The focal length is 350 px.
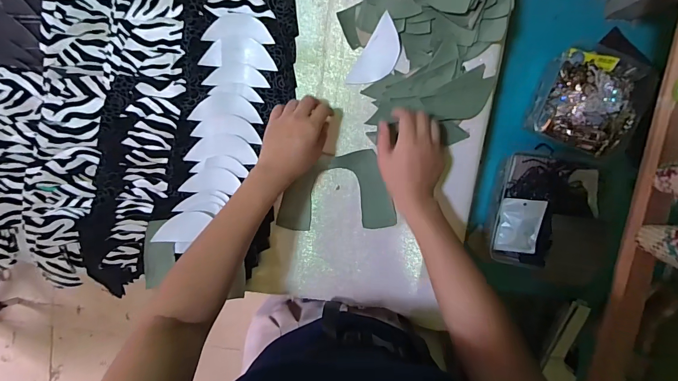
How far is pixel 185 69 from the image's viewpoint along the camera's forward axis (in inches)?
19.67

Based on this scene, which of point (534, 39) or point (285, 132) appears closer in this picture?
point (285, 132)

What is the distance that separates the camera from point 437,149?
433 millimetres

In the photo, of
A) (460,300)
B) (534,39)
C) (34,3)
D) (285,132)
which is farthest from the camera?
(534,39)

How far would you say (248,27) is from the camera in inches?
19.28

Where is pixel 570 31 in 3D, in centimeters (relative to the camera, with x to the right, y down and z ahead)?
(40.2, -27.7, 61.3)

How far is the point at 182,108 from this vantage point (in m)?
0.505

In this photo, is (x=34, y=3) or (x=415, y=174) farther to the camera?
(x=34, y=3)

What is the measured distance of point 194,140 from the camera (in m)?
0.513

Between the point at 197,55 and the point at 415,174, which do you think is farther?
the point at 197,55

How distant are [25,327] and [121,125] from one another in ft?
4.839

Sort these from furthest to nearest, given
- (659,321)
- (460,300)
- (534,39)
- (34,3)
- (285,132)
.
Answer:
(659,321), (534,39), (34,3), (285,132), (460,300)

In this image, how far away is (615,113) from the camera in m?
0.577

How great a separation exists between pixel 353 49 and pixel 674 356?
0.835 metres

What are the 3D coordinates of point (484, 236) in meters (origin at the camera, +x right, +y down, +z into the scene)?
(0.272, 0.085, 0.660)

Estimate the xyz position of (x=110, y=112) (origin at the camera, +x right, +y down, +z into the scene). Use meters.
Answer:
(-0.325, -0.111, 0.501)

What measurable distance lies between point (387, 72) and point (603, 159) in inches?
16.74

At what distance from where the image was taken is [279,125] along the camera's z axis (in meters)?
0.440

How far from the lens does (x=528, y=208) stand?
591mm

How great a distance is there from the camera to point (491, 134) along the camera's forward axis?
0.653 m

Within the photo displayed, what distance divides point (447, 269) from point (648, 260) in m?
0.246

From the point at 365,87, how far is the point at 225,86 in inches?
7.90
